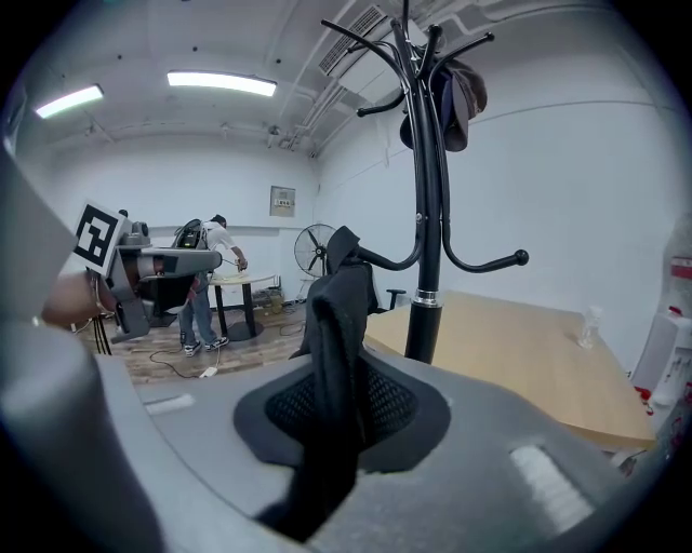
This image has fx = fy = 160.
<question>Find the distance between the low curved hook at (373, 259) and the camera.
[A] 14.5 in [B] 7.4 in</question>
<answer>[B]</answer>
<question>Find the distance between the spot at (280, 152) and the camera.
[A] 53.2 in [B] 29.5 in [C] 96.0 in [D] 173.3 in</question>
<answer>[C]</answer>
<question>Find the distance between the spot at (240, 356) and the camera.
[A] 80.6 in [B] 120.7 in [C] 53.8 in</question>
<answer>[C]</answer>
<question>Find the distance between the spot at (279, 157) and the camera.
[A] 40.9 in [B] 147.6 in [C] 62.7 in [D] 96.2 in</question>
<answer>[D]</answer>
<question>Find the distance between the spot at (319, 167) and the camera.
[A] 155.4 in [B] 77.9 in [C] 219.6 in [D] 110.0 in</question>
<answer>[D]</answer>
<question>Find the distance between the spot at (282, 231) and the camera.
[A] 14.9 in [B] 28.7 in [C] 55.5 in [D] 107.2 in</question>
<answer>[D]</answer>
